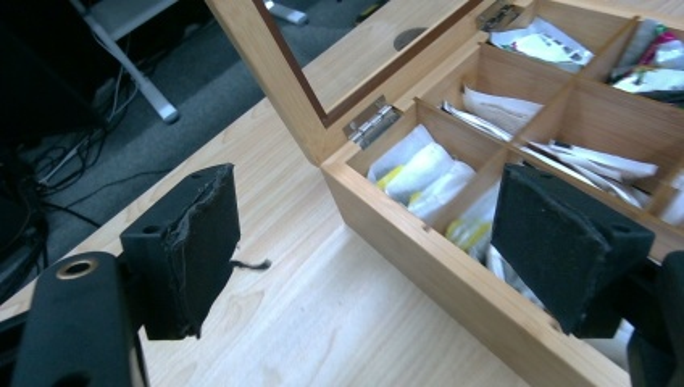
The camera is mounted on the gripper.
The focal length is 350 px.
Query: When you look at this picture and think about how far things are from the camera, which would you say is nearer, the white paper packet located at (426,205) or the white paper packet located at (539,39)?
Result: Of the white paper packet located at (426,205) and the white paper packet located at (539,39), the shallower in depth is the white paper packet located at (426,205).
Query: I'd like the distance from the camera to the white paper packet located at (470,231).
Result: The white paper packet located at (470,231) lies at roughly 19.8 cm from the camera.
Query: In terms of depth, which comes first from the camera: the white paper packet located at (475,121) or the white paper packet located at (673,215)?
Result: Depth-wise, of the white paper packet located at (475,121) and the white paper packet located at (673,215), the nearer is the white paper packet located at (673,215).
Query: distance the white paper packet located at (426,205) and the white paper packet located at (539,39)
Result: Measured in 3D, the distance from the white paper packet located at (426,205) to the white paper packet located at (539,39) is 16.1 cm.
